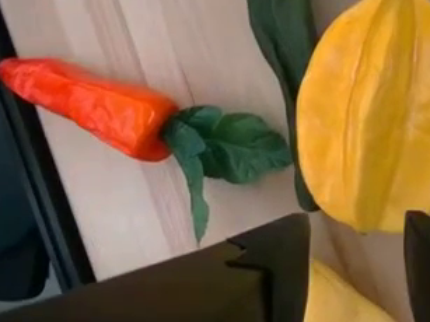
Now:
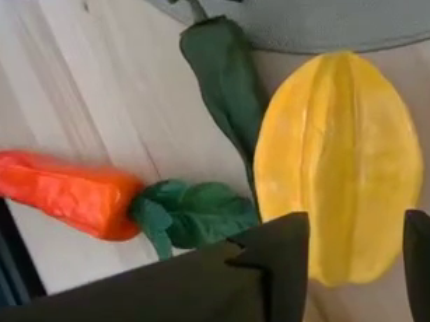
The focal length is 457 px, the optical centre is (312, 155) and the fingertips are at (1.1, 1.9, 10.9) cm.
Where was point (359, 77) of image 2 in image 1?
[422, 19]
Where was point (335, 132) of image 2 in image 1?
[392, 72]
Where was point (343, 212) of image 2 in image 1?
[387, 156]
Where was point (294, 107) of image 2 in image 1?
[348, 43]
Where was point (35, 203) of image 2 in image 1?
[68, 114]
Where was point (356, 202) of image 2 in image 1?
[400, 149]
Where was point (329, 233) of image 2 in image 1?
[371, 175]
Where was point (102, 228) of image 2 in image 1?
[134, 147]
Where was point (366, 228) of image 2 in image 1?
[405, 178]
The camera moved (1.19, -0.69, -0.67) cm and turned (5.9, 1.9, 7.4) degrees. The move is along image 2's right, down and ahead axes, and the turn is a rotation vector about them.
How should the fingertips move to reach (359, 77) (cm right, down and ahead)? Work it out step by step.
Match in image 1: (422, 19)
Lens distortion: small
Without the rotation = (422, 19) rotated by (-5.9, -1.9, -7.4) degrees = (389, 58)
Disparity in x = 389 − 359 = 30 px
Pixels from centre = 389 − 312 = 77 px
Depth = (focal length × move right − pixels from centre × move ahead) / disparity = (457 × 1.19 − 77 × (-0.67)) / 30 = (543.83 − (-51.59)) / 30 = 595.42 / 30 = 19.8 cm
Right of the camera = (x − centre x) × depth / focal length = (359 − 312) × 19.8 / 457 = 2.0 cm
Down from the camera = (y − centre y) × depth / focal length = (77 − 155) × 19.8 / 457 = -3.4 cm
Offset = (right, down, depth) − fingertips = (2.0, -3.4, 19.8) − (1.1, 1.9, 10.9) = (0.9, -5.3, 8.9) cm
Would the fingertips close on that exact spot? no
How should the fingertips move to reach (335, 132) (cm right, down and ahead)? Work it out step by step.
Match in image 1: (392, 72)
Lens distortion: small
Without the rotation = (392, 72) rotated by (-5.9, -1.9, -7.4) degrees = (367, 112)
Disparity in x = 367 − 335 = 32 px
Pixels from centre = 367 − 312 = 55 px
Depth = (focal length × move right − pixels from centre × move ahead) / disparity = (457 × 1.19 − 55 × (-0.67)) / 32 = (543.83 − (-36.85)) / 32 = 580.68 / 32 = 18.1 cm
Right of the camera = (x − centre x) × depth / focal length = (335 − 312) × 18.1 / 457 = 0.9 cm
Down from the camera = (y − centre y) × depth / focal length = (132 − 155) × 18.1 / 457 = -0.9 cm
Offset = (right, down, depth) − fingertips = (0.9, -0.9, 18.1) − (1.1, 1.9, 10.9) = (-0.2, -2.8, 7.2) cm
Would the fingertips close on that exact spot? no
